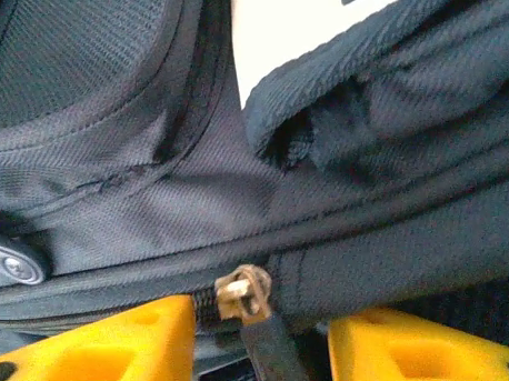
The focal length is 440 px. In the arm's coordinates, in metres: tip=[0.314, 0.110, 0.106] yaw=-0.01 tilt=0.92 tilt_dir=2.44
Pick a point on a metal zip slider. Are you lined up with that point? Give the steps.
Metal zip slider: pixel (242, 291)
Where the gripper would land if lowered vertically: (262, 318)
Gap right in the picture ~ 0.005 m (as if seen from straight overhead; perspective puts the point's pixel left of the landing spot)
Gap up in the picture ~ 0.008 m
Picture right, in the arm's axes = (cos(yaw), sin(yaw)) = (cos(-0.01), sin(-0.01)) = (1.000, -0.010)
Picture up, in the arm's axes = (-sin(yaw), cos(yaw)) = (0.010, 1.000)
Move = gap right * picture right + gap up * picture up = 0.005 * (1.000, -0.010) + 0.008 * (0.010, 1.000) = (0.005, 0.008) m
Goal = tip + move = (0.314, 0.110) + (0.005, 0.008) = (0.319, 0.118) m
Length of the move = sqrt(0.005**2 + 0.008**2) = 0.009 m
Lined up (within 0.02 m)? 0.009 < 0.02, so yes
